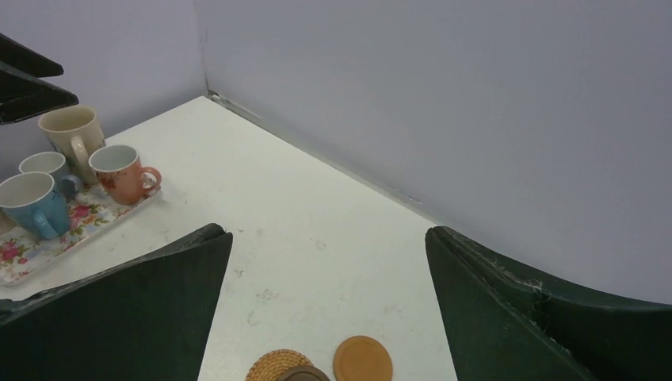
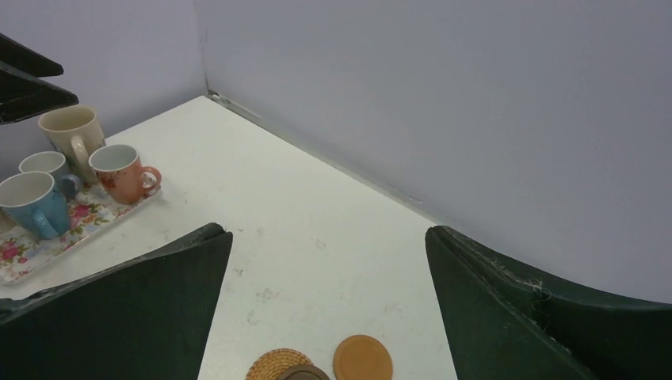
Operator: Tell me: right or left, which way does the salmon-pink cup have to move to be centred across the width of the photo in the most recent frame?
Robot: Right.
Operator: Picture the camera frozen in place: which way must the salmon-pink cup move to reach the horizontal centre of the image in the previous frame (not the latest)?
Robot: Right.
